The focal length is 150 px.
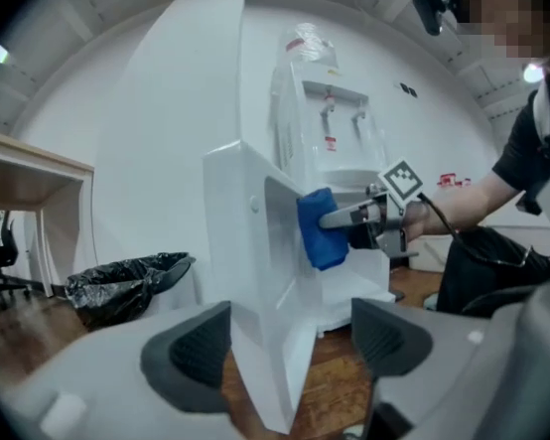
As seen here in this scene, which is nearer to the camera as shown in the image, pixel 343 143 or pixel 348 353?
pixel 348 353

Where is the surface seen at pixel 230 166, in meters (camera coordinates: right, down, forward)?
(-0.026, -0.032, 0.085)

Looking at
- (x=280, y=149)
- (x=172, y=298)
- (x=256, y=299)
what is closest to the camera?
(x=256, y=299)

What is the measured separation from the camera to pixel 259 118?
0.620m

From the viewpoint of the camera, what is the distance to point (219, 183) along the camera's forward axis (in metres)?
0.087

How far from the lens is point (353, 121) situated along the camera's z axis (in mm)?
399

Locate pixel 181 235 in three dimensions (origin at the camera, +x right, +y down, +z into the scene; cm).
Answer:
(-24.7, 3.9, 36.0)

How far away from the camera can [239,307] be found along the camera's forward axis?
0.089 metres

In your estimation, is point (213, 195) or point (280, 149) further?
point (280, 149)

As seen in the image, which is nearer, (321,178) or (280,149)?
(321,178)

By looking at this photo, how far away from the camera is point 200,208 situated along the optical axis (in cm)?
37.0

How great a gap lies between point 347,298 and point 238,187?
47.7 cm

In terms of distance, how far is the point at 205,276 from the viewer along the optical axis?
359mm

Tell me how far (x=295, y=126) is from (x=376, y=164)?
27.1 cm

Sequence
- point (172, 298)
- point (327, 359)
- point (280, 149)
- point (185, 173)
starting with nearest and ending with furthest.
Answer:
point (172, 298) < point (327, 359) < point (185, 173) < point (280, 149)

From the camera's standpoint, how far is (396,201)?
0.612 ft

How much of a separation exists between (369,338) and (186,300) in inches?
11.88

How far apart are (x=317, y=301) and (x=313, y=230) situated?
212mm

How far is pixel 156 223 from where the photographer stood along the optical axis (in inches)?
13.95

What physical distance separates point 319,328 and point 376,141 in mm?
591

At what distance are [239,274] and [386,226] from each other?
22.8 centimetres

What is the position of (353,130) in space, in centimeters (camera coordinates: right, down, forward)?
(24.2, -28.4, 39.8)

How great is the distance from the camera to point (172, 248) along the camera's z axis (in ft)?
1.160
